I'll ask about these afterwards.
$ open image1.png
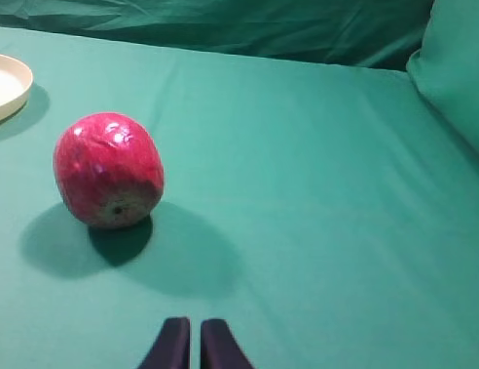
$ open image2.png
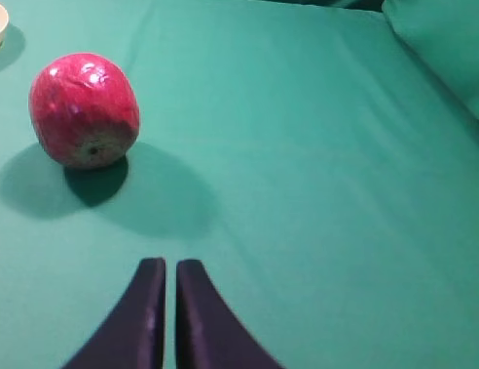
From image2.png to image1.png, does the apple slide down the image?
yes
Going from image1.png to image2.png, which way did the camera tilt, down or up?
down
